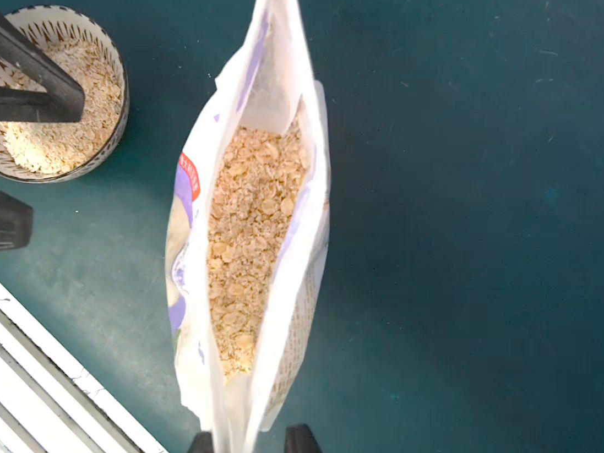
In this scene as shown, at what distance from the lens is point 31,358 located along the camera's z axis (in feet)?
0.805

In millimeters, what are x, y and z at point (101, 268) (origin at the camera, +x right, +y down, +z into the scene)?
(-158, 30, 267)

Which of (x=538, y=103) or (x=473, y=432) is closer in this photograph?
(x=473, y=432)

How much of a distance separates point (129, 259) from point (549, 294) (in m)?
0.328

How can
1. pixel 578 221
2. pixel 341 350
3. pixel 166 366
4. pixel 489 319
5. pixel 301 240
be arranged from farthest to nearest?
pixel 578 221, pixel 489 319, pixel 341 350, pixel 166 366, pixel 301 240

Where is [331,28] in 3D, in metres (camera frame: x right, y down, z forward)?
(0.021, -0.152, 0.327)

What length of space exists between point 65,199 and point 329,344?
235mm

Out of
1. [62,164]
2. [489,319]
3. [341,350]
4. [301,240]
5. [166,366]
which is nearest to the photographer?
[301,240]

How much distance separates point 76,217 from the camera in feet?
0.885

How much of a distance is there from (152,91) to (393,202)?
212 mm

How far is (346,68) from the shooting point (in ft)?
1.062

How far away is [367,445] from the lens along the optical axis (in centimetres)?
28.3

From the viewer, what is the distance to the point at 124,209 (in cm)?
27.7

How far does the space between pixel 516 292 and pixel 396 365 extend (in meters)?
0.109

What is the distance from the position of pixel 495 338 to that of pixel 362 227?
0.422 feet

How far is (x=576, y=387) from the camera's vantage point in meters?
0.316

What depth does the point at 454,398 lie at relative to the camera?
299 millimetres

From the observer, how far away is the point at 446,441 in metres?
0.293

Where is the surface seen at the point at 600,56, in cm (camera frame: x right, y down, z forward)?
(24.0, -12.8, 36.0)

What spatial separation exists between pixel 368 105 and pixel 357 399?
0.217 meters

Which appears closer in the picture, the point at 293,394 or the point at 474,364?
the point at 293,394

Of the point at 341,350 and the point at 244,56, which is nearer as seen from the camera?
the point at 244,56

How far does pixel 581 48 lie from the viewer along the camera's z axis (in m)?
0.358
